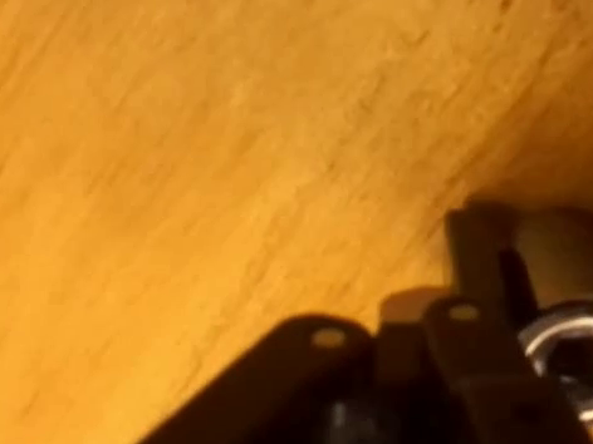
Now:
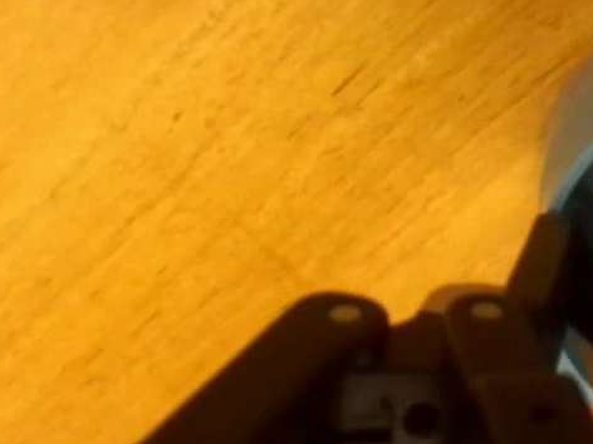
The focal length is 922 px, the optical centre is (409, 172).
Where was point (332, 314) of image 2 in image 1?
on the gripper
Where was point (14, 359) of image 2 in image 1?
hidden
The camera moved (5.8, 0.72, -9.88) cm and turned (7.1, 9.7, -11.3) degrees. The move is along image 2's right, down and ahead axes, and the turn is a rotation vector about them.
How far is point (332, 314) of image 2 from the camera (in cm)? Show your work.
Same point in image 1: it moves with the camera, so can't triangulate
Estimated depth: about 12.3 cm
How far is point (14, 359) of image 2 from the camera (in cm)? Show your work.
Same point in image 1: hidden, so can't triangulate
Estimated depth: about 28.8 cm
